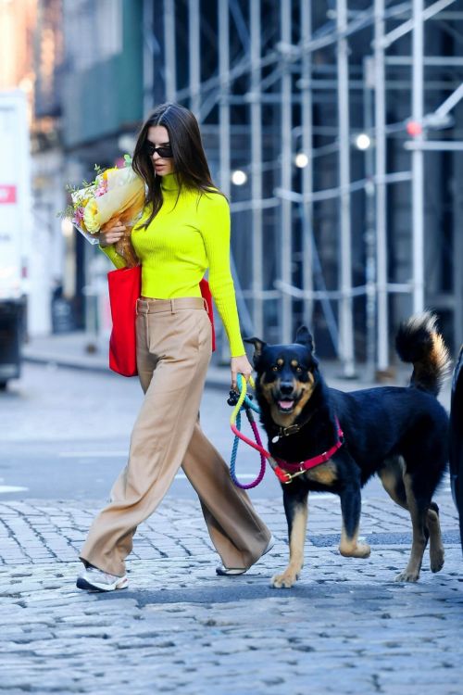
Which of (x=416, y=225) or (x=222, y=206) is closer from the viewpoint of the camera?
(x=222, y=206)

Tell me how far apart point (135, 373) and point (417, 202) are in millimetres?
22647

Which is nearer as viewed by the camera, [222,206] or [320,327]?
[222,206]

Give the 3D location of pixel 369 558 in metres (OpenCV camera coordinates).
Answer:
(0.63, 0.96, 14.62)

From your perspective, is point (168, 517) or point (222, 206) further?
point (168, 517)

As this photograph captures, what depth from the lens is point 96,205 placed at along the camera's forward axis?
13.2 meters

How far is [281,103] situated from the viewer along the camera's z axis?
4897 cm

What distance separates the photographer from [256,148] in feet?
159

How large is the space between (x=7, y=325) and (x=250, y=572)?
2742cm

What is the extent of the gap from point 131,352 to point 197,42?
40.1 meters

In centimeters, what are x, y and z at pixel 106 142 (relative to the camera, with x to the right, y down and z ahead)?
(-263, -433, 6787)

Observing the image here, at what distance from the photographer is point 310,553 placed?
49.1ft

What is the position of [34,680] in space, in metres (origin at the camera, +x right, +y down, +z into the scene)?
(-0.61, 1.03, 9.92)

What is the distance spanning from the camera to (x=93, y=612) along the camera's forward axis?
39.5 feet

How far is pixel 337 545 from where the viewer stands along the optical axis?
50.9 feet

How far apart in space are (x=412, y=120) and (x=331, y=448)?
2281 cm

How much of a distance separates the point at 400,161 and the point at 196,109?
25.8 feet

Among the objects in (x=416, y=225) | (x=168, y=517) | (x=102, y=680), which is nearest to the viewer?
(x=102, y=680)

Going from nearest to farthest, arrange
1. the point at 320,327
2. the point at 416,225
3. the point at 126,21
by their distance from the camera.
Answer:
the point at 416,225, the point at 320,327, the point at 126,21

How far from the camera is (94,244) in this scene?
1355cm

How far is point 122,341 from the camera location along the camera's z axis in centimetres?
1328

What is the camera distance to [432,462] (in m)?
13.7

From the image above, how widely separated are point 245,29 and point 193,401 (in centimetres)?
3771
